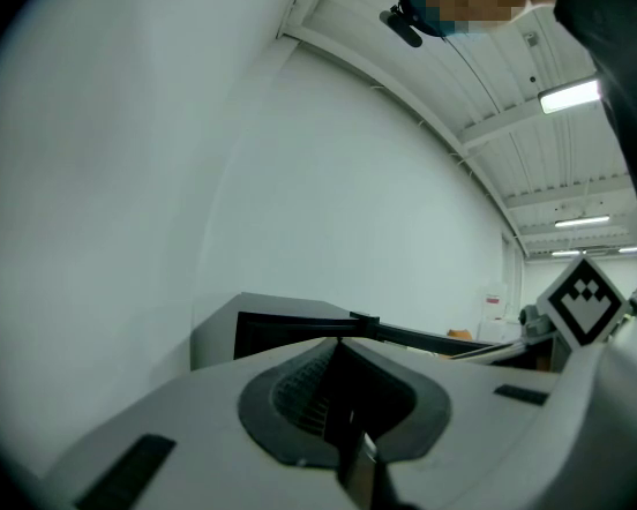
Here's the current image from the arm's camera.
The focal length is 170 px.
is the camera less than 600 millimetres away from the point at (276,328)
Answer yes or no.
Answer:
yes
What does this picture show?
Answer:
It shows a fisheye view of a white industrial-looking room from a camera on a gripper, with dark gripper parts in front and a black-and-white square marker on the right.
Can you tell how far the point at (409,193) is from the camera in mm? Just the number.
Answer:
1193
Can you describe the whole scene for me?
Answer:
This is a wide-angle view inside a white-walled room with a high, beamed ceiling and bright rectangular lights. In the foreground is a pale surface with a dark gripper-like part in the middle, and a black-and-white patterned marker stands to the right. Part of a person, pixelated in places, is at the top edge.
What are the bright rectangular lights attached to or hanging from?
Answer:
The white ceiling
